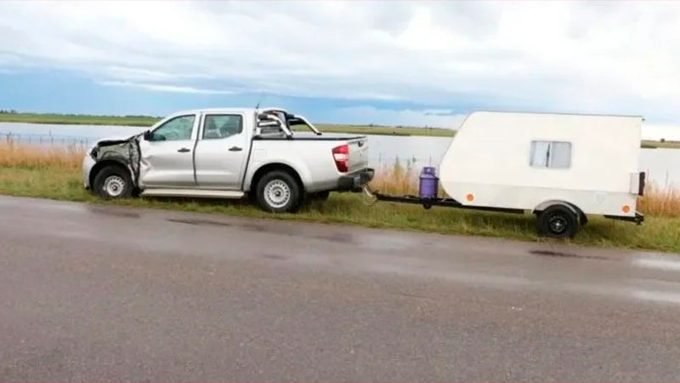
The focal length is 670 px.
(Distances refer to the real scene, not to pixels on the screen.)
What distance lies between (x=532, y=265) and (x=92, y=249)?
5365 mm

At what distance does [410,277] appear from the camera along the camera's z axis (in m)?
7.17

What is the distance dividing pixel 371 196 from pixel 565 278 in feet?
17.7

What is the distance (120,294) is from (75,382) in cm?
198

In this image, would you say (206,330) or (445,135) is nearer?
(206,330)

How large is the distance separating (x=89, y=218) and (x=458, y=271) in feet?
20.7

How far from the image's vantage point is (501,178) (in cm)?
1059

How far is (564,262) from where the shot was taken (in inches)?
338

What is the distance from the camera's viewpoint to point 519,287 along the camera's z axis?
699 cm

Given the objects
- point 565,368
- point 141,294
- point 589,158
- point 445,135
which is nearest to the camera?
point 565,368

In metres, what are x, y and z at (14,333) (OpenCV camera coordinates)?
(-2.40, 1.04, 4.95)

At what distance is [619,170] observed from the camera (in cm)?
1005

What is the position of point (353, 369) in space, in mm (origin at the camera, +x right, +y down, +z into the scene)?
(87, 1177, 4441)

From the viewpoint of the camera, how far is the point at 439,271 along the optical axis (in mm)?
7609

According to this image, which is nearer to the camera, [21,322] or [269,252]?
[21,322]

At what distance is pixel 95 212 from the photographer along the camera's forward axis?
11.7 meters

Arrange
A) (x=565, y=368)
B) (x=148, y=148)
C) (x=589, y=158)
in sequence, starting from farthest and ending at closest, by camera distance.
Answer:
1. (x=148, y=148)
2. (x=589, y=158)
3. (x=565, y=368)

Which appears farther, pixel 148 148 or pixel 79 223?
pixel 148 148

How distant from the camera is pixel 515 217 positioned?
12.1 meters

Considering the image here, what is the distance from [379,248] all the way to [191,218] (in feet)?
12.5

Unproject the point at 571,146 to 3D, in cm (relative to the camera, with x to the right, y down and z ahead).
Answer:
(354, -68, 1026)

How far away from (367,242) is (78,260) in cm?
387

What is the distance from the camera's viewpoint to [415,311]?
231 inches
